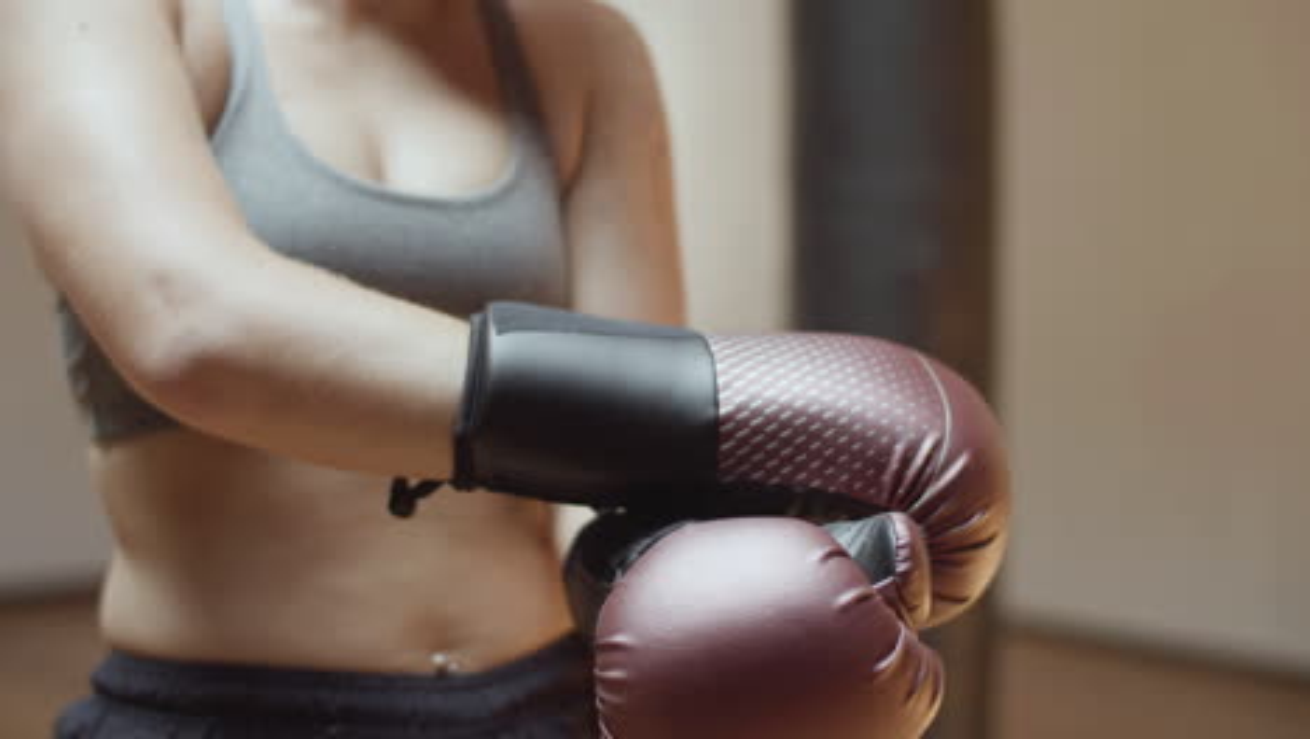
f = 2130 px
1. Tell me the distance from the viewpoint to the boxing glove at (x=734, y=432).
104.6 cm.
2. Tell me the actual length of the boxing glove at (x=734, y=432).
27.0 cm.
